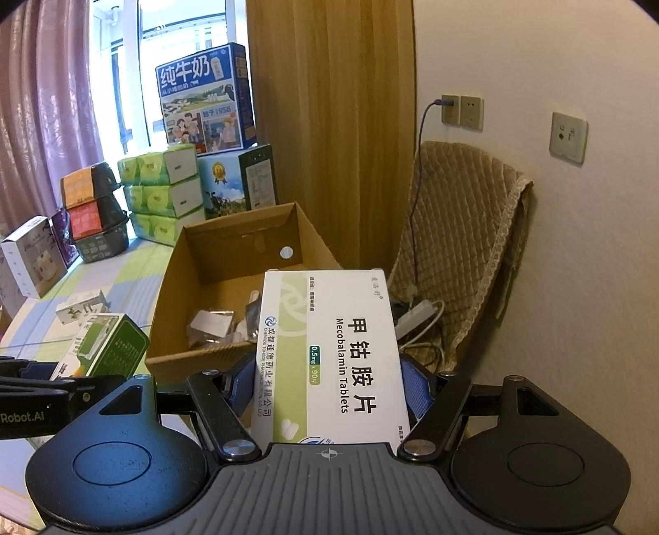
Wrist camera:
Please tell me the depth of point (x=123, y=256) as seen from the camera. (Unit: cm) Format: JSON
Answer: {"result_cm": 71.6}
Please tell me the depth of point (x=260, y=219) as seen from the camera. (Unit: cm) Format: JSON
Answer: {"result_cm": 53.4}
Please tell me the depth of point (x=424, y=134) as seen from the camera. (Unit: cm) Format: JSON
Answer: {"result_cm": 85.7}
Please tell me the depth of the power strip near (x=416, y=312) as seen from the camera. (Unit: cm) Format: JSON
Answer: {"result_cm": 81.8}
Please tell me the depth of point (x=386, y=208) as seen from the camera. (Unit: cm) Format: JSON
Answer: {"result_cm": 102.3}
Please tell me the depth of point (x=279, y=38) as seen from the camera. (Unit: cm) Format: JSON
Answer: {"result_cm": 63.2}
